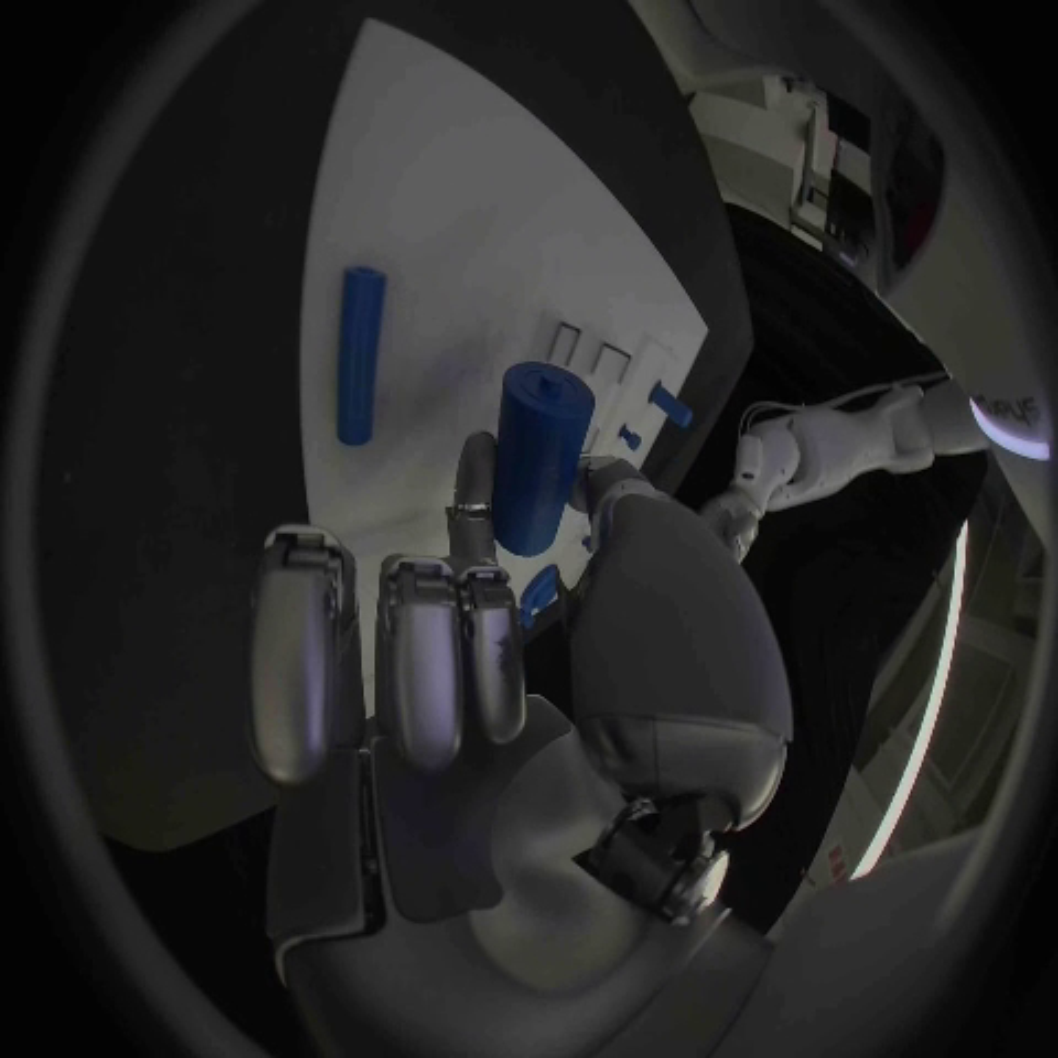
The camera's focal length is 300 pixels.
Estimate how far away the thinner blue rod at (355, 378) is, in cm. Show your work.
Real size ≈ 5.2 cm
Opposite edges: (350, 446), (365, 268)
Apparent size = sqrt((365 - 350)^2 + (446 - 268)^2) = 179 px
Depth = focal length * real size / apparent size = 300 * 5.2 / 179 = 8.7 cm
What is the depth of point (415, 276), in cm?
9.4
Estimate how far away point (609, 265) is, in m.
0.152
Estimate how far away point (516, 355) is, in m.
0.149
